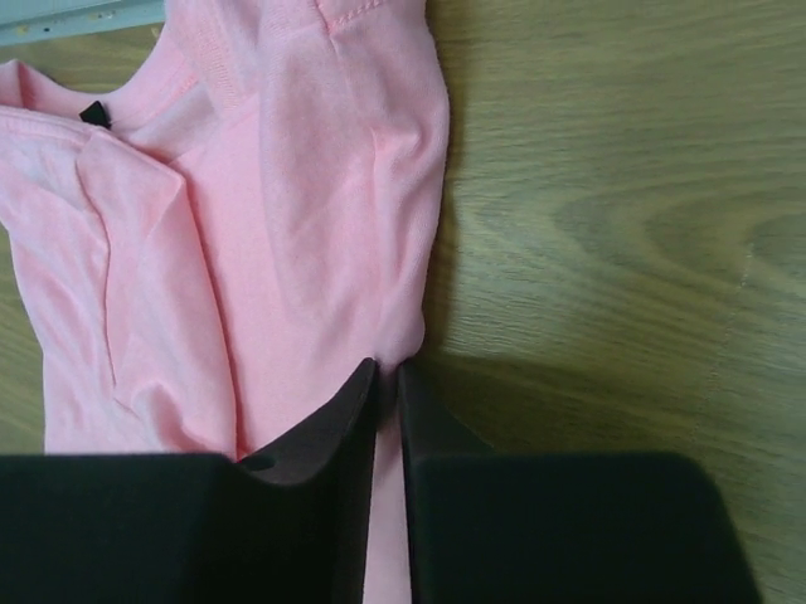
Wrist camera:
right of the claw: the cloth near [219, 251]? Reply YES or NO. NO
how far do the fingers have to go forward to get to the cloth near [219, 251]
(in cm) Approximately 5.3 centimeters
